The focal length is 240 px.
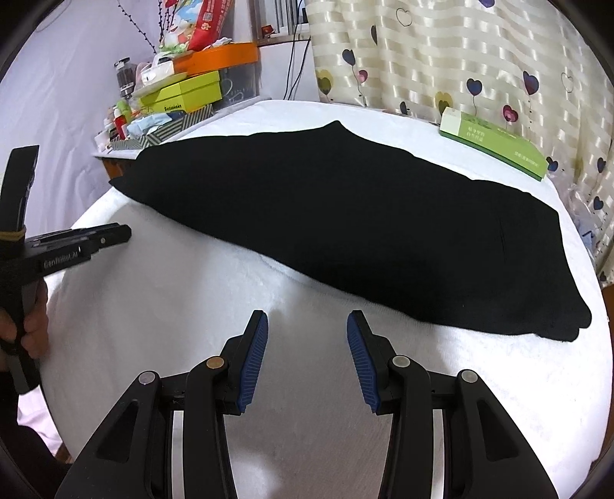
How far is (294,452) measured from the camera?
0.287 feet

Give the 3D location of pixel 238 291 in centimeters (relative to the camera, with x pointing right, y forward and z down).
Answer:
(-4.5, 15.3, 2.3)

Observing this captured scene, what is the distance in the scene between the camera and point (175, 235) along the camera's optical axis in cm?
19.6

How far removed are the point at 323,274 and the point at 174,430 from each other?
138 millimetres

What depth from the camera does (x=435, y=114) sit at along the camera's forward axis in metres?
0.473

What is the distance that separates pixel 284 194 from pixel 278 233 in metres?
0.051

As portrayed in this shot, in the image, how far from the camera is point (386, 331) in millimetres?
129

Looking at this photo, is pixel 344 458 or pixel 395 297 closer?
pixel 344 458

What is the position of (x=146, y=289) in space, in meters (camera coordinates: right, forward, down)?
(-0.125, 0.156, 0.025)

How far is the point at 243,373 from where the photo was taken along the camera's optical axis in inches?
2.85

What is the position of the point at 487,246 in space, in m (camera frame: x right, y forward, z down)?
(0.145, 0.148, -0.009)

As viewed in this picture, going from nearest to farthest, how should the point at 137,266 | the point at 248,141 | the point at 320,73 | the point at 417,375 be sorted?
the point at 417,375, the point at 137,266, the point at 248,141, the point at 320,73

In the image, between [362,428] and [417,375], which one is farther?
[362,428]

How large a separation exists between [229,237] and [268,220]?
0.034 m

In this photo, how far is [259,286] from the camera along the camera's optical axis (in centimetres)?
15.6

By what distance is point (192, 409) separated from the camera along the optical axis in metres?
0.052

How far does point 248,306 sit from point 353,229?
9.1 cm

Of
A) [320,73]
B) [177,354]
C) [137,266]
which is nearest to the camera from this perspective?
[177,354]

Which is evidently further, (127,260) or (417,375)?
(127,260)

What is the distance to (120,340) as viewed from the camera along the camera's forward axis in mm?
126

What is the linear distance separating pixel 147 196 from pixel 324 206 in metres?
0.220

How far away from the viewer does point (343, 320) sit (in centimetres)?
13.6

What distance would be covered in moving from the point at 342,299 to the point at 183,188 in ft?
0.697
